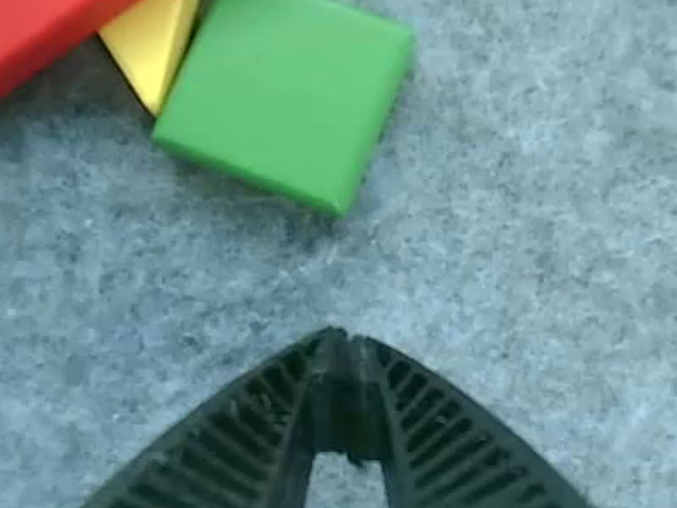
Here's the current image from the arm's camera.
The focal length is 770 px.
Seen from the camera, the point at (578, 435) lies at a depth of 5 in.
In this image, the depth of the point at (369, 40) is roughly 5 in.
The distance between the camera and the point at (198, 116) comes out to 5 in.
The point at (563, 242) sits 5 in from the camera.
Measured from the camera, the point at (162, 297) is 5 in away.
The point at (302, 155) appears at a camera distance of 5 in.
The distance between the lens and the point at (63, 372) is 5 in.
